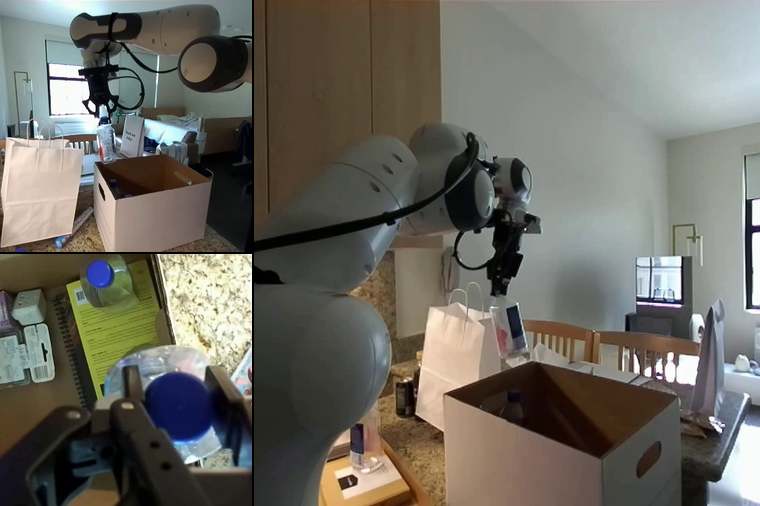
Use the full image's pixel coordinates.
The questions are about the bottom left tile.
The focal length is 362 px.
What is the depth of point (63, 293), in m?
0.63
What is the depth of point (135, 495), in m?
0.09
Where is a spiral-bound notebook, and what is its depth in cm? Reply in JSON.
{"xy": [113, 336], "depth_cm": 59.1}
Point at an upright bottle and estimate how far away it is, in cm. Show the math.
Location: (117, 291)
Edge pixels: (83, 289), (131, 277)
Size in the image = sqrt((131 - 83)^2 + (289 - 277)^2) = 49 px
Real size: about 6.3 cm
Distance from the camera = focal length * real size / size in the image = 362 * 6.3 / 49 = 46.5 cm
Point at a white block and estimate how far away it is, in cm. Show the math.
Location: (30, 308)
Edge pixels: (11, 310), (46, 304)
Size in the image = sqrt((46 - 11)^2 + (310 - 304)^2) = 36 px
Real size: about 5.8 cm
Distance from the camera = focal length * real size / size in the image = 362 * 5.8 / 36 = 58.3 cm
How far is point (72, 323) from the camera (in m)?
0.63
